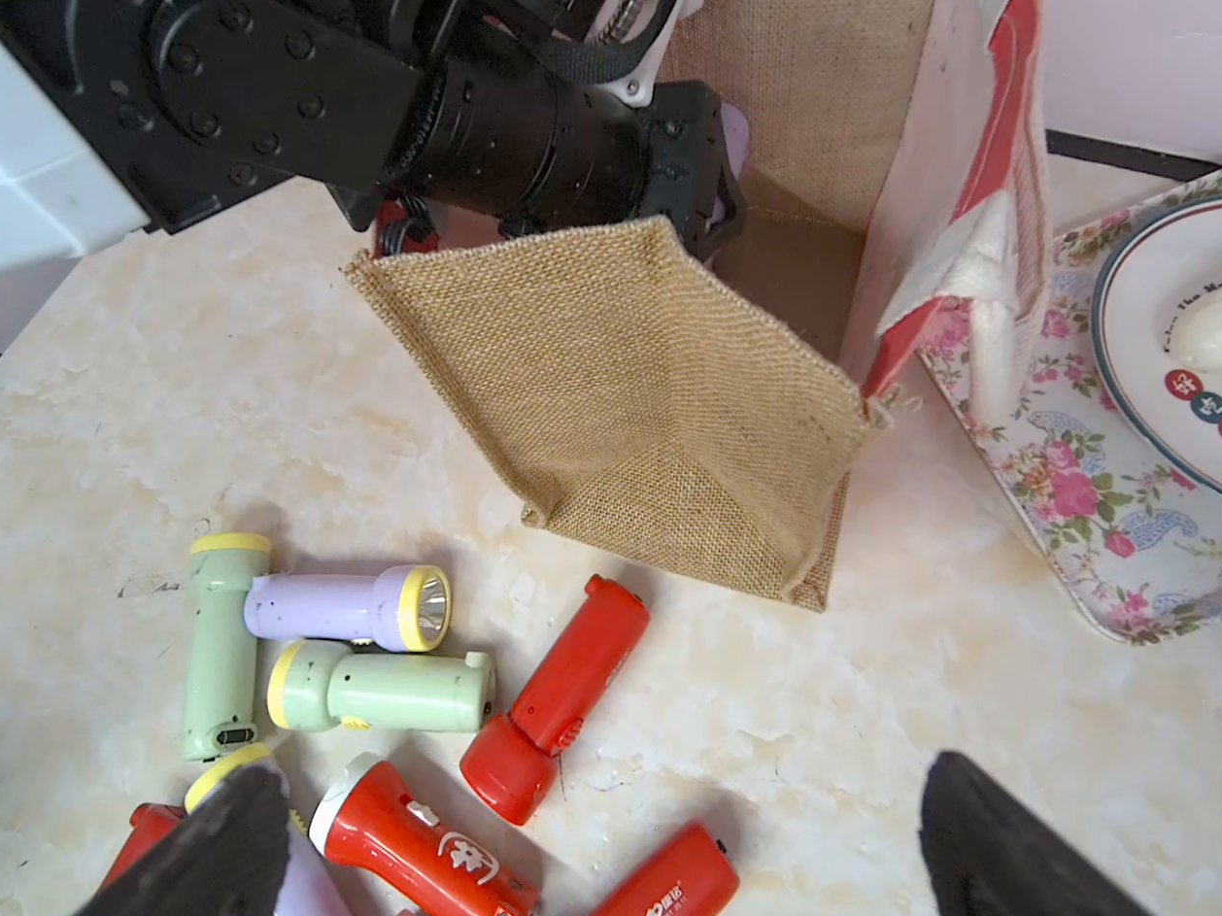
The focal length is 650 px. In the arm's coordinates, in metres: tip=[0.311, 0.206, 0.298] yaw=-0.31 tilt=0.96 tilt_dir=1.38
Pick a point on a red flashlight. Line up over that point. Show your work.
Red flashlight: pixel (506, 763)
Going straight down, the gripper lands at: (700, 804)
Error right in the image ~ -0.094 m
Error up in the image ~ 0.016 m
Image right, in the arm's axes = (cos(yaw), sin(yaw)) = (cos(-0.31), sin(-0.31)) = (0.952, -0.305)
Image up, in the arm's axes = (-sin(yaw), cos(yaw)) = (0.305, 0.952)
Move = error right * image right + error up * image up = -0.094 * (0.952, -0.305) + 0.016 * (0.305, 0.952) = (-0.085, 0.044) m
Goal = tip + move = (0.311, 0.206) + (-0.085, 0.044) = (0.226, 0.250) m
Length of the move = sqrt((-0.085)**2 + 0.044**2) = 0.096 m
Already lined up (within 0.02 m)? 0.096 >= 0.02, so no
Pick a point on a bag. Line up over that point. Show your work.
Bag: pixel (642, 384)
Going straight down, the gripper lands at: (700, 804)
Error right in the image ~ -0.005 m
Error up in the image ~ 0.137 m
Image right, in the arm's axes = (cos(yaw), sin(yaw)) = (cos(-0.31), sin(-0.31)) = (0.952, -0.305)
Image up, in the arm's axes = (-sin(yaw), cos(yaw)) = (0.305, 0.952)
Move = error right * image right + error up * image up = -0.005 * (0.952, -0.305) + 0.137 * (0.305, 0.952) = (0.037, 0.132) m
Goal = tip + move = (0.311, 0.206) + (0.037, 0.132) = (0.348, 0.338) m
Length of the move = sqrt(0.037**2 + 0.132**2) = 0.137 m
Already lined up (within 0.02 m)? 0.137 >= 0.02, so no
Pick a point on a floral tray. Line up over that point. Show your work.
Floral tray: pixel (1161, 558)
Going straight down, the gripper lands at: (700, 804)
Error right in the image ~ 0.251 m
Error up in the image ~ 0.109 m
Image right, in the arm's axes = (cos(yaw), sin(yaw)) = (cos(-0.31), sin(-0.31)) = (0.952, -0.305)
Image up, in the arm's axes = (-sin(yaw), cos(yaw)) = (0.305, 0.952)
Move = error right * image right + error up * image up = 0.251 * (0.952, -0.305) + 0.109 * (0.305, 0.952) = (0.272, 0.027) m
Goal = tip + move = (0.311, 0.206) + (0.272, 0.027) = (0.583, 0.233) m
Length of the move = sqrt(0.272**2 + 0.027**2) = 0.273 m
Already lined up (within 0.02 m)? 0.273 >= 0.02, so no
